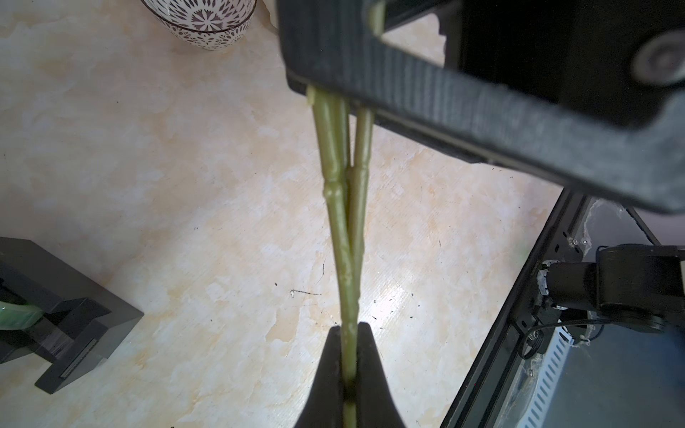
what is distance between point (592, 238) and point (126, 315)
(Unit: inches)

27.5

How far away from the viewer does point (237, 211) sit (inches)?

10.5

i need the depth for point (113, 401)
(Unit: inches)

8.1

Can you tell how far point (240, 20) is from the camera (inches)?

10.3

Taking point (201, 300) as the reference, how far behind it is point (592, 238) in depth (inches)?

8.2

